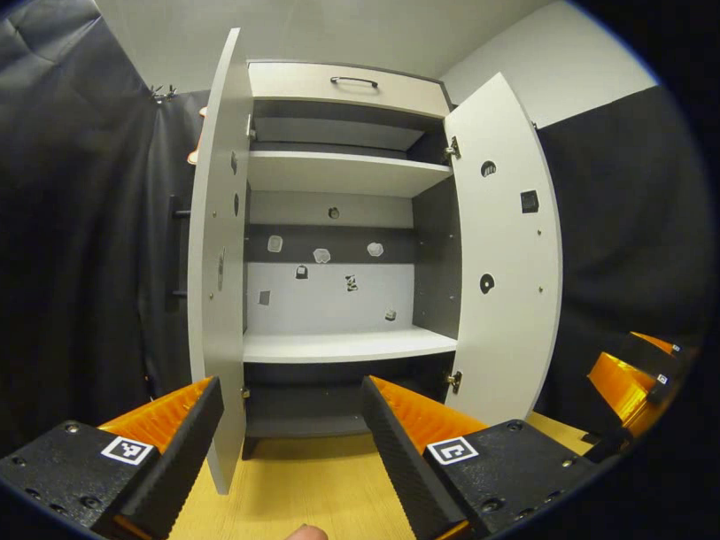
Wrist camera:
Which one is more in the foreground, pixel (206, 221) or pixel (361, 75)?
1: pixel (361, 75) 2: pixel (206, 221)
-> 2: pixel (206, 221)
What's the range from the camera to pixel (412, 190)?
1: 25.1 cm 2: 14.3 cm 3: 77.4 cm 4: 44.1 cm
-> 3: 77.4 cm
Do you think the shoe cabinet at pixel (342, 209) or the dark handle at pixel (353, 81) is closer to the camera?
1: the dark handle 2: the shoe cabinet
-> 1: the dark handle
Which is further into the scene, pixel (385, 182) or pixel (329, 101)?
1: pixel (329, 101) 2: pixel (385, 182)
-> 2: pixel (385, 182)
